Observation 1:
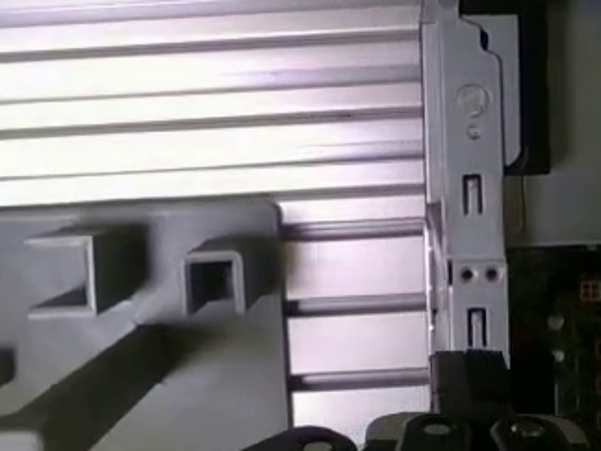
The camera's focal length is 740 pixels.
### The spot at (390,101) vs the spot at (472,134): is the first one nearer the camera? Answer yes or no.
No

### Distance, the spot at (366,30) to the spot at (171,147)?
0.118 m

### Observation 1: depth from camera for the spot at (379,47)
0.369 m

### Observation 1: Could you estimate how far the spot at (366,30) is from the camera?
0.369 m

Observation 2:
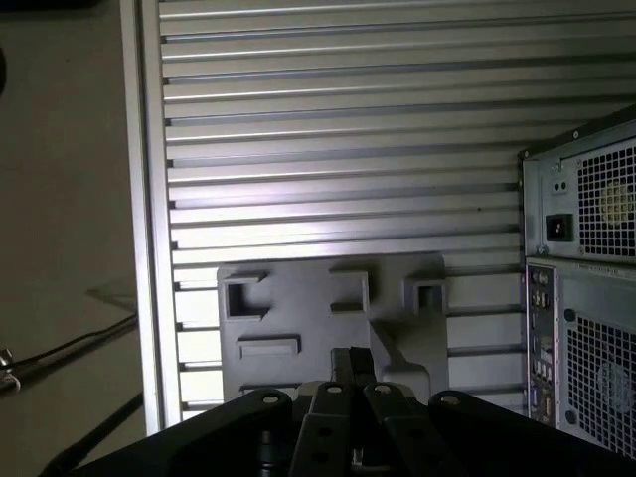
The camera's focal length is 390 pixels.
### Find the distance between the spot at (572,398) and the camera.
0.305 m

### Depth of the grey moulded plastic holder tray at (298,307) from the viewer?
0.374 m

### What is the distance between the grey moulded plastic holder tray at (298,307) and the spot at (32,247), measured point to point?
1.194 m

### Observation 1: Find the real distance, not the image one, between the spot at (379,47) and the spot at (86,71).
0.153 m

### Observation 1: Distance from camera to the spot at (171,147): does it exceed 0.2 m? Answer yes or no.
Yes

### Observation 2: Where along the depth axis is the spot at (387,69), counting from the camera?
0.374 m

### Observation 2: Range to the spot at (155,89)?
0.376 m

